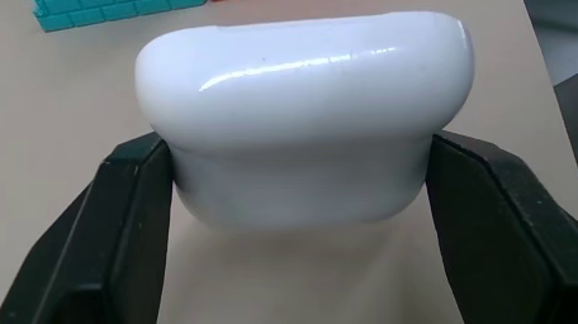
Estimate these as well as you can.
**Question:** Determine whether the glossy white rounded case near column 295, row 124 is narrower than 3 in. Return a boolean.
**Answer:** True

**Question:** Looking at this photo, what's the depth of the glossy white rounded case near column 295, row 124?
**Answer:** Its depth is about 3.0 in.

